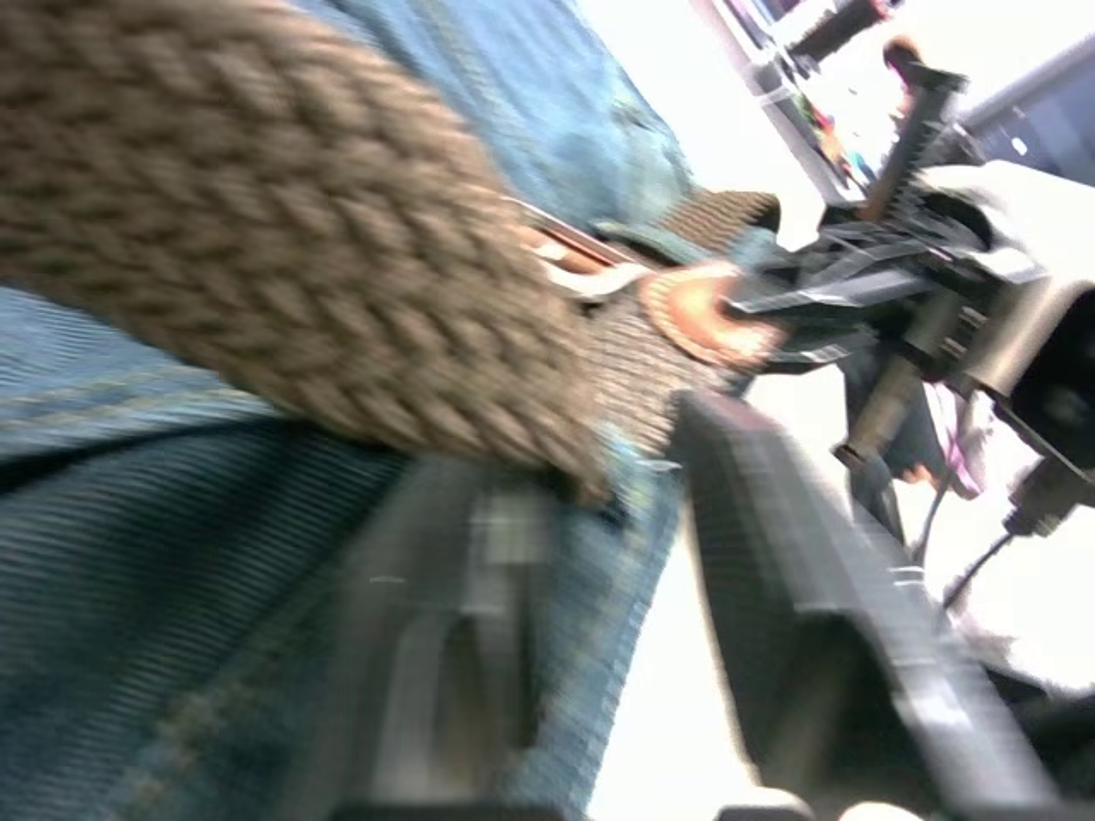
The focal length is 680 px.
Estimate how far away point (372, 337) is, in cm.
6.2
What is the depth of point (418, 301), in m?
0.061
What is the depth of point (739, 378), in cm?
15.5
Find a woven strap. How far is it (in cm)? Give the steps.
Location: (230, 183)
Opposite edges: (234, 382), (379, 59)
Size in pixels = sqrt((379 - 234)^2 + (382 - 59)^2) = 354 px
Real size ≈ 3.2 cm
Distance from the camera = focal length * real size / size in pixels = 680 * 3.2 / 354 = 6.1 cm
